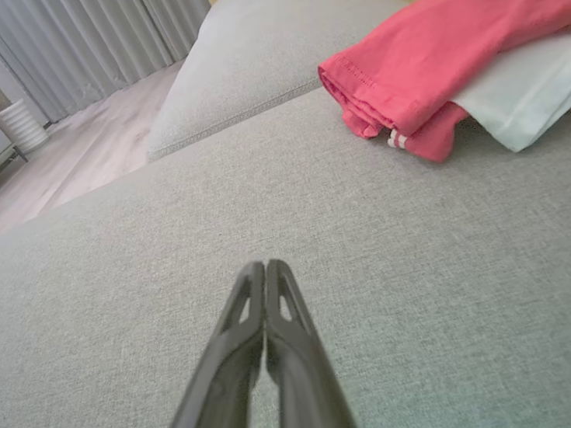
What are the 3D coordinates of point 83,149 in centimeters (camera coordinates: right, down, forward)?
(-127.8, -41.0, 236.9)

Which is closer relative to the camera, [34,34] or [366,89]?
[366,89]

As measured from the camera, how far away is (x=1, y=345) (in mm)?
261

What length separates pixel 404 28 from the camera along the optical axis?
27.9 centimetres

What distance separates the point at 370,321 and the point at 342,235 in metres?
0.06

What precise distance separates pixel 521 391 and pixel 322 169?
18.1 cm

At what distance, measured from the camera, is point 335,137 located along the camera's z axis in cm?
30.9

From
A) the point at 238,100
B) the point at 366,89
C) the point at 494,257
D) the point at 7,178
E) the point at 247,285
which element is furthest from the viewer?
the point at 7,178

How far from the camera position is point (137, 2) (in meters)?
3.30

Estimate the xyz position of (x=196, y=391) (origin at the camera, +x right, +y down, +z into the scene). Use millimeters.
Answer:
(-16, 31, 64)

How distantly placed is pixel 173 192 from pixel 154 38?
3649 mm

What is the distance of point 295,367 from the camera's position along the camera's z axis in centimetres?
6.9

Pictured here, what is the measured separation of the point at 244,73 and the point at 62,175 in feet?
5.96

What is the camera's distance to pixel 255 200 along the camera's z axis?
0.912 feet

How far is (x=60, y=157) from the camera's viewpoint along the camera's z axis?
2468 mm

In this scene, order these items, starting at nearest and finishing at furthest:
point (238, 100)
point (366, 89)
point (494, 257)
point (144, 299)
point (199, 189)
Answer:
point (494, 257) → point (144, 299) → point (366, 89) → point (199, 189) → point (238, 100)

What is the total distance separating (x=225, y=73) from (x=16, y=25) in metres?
3.72

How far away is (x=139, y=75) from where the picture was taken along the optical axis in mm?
3616

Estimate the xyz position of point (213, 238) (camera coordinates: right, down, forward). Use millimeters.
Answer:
(-50, 17, 259)

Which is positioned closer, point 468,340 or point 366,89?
point 468,340

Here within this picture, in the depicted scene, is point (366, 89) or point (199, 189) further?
point (199, 189)

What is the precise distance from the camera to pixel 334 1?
2.777 feet

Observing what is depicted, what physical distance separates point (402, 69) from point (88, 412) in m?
0.28
